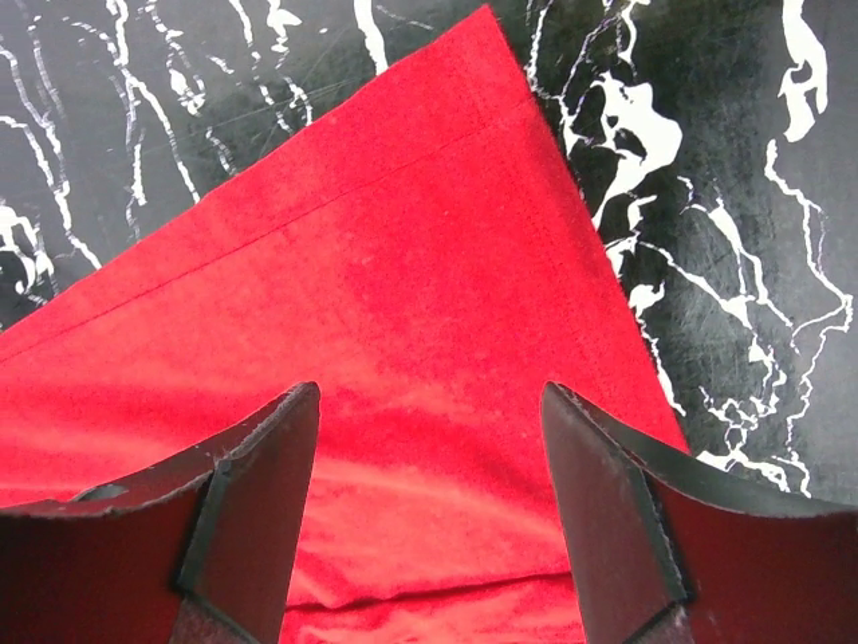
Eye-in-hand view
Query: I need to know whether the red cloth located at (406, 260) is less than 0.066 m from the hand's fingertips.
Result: No
